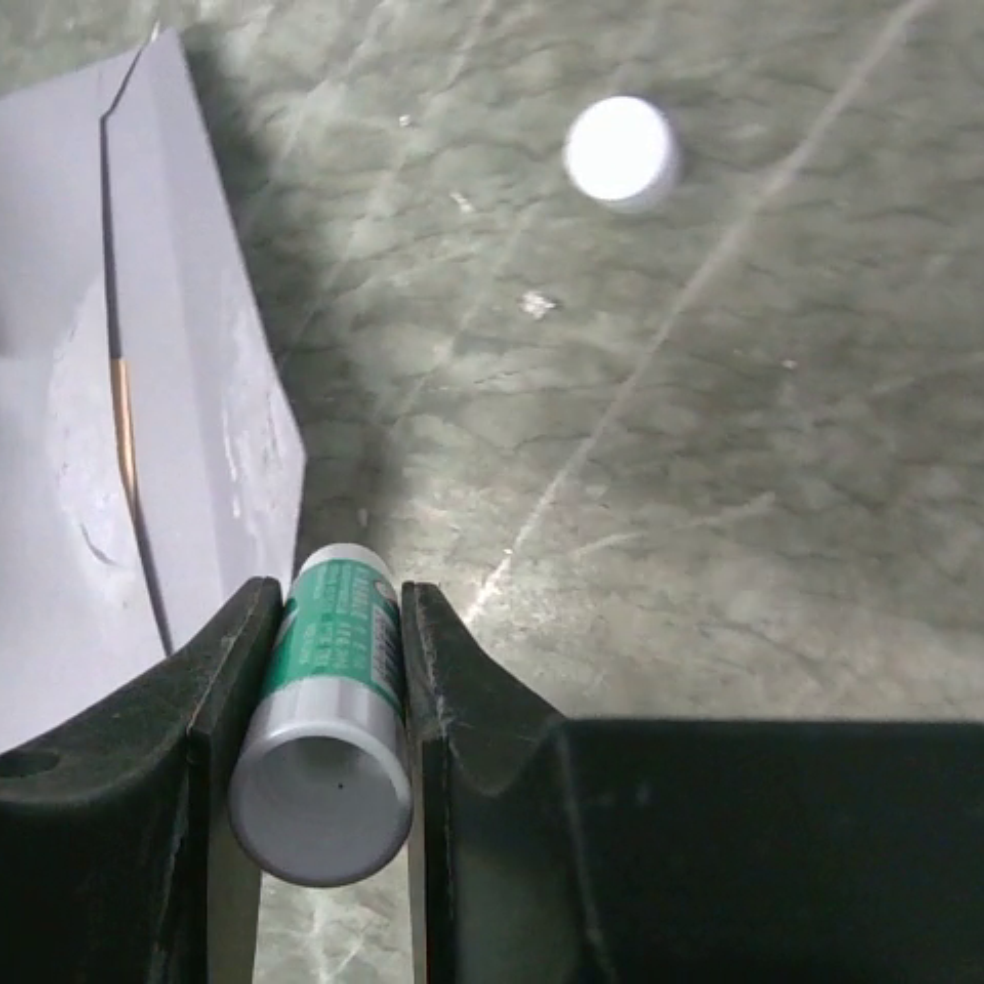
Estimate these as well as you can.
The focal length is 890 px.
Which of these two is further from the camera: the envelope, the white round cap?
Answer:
the envelope
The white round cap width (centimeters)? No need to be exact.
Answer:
2 cm
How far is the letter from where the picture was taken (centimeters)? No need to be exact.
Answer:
26 cm
